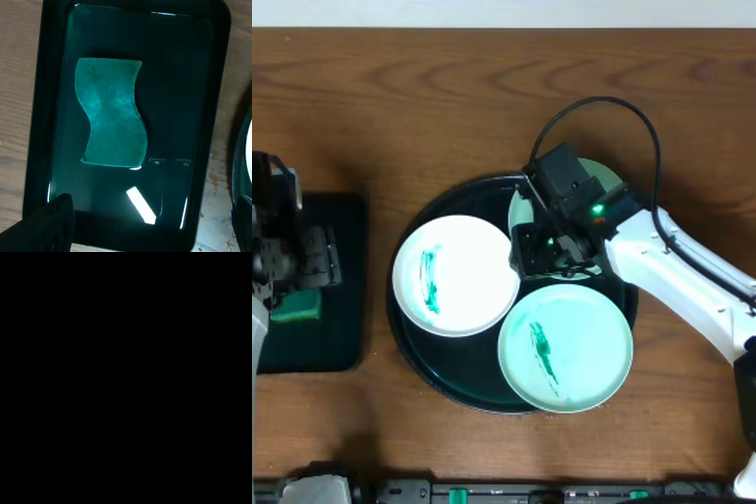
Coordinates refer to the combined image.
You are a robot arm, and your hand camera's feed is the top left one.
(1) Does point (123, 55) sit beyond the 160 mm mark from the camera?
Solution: yes
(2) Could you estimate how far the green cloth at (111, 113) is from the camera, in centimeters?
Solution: That's 24.9 cm.
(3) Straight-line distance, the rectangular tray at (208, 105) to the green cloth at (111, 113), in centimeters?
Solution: roughly 10.9 cm
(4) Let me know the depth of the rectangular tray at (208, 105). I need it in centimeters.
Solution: Looks like 25.1 cm.
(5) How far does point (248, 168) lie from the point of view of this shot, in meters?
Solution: Its depth is about 0.230 m.
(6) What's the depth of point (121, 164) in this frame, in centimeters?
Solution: Looks like 25.2 cm.
